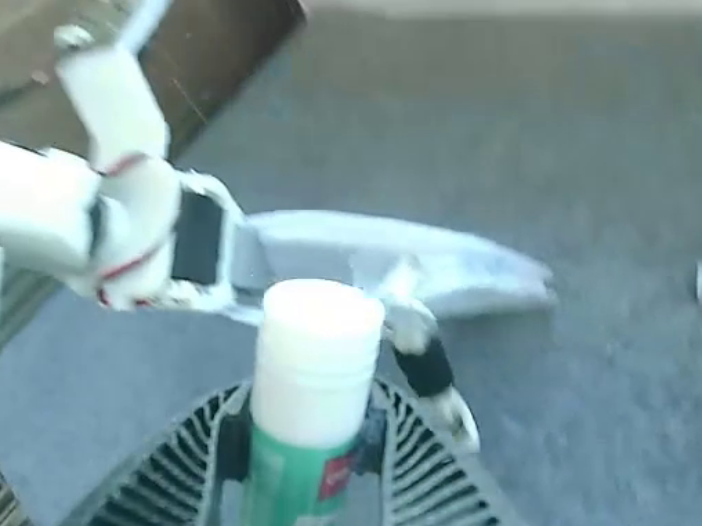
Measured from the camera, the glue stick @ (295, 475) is 111mm away.
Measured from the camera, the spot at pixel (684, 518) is 297mm away.
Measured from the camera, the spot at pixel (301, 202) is 559mm away.
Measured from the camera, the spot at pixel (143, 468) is 97mm away.
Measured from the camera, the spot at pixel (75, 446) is 502mm away.
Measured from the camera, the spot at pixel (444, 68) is 584mm away.
